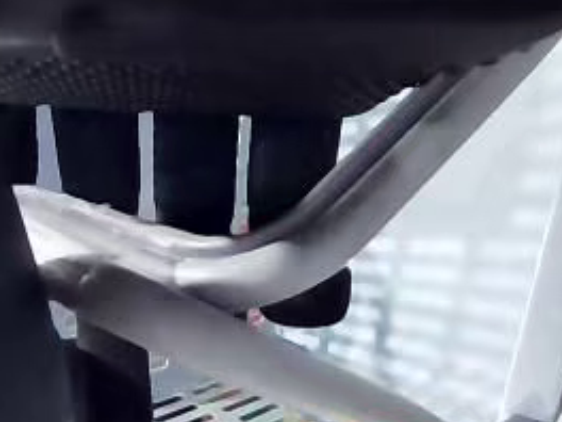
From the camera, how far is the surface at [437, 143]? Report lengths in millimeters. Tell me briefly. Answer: From the lens, the surface at [437, 143] is about 90 millimeters away.
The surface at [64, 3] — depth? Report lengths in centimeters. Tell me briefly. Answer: The camera sees the surface at [64, 3] at a depth of 4.9 centimeters.
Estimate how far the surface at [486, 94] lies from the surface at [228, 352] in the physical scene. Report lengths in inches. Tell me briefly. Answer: Going straight from the surface at [228, 352] to the surface at [486, 94] covers 1.9 inches.
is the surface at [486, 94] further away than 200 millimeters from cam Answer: no
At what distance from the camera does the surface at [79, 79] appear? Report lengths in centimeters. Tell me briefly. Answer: The depth of the surface at [79, 79] is 6.2 centimeters.
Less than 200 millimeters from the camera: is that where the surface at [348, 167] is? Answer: yes
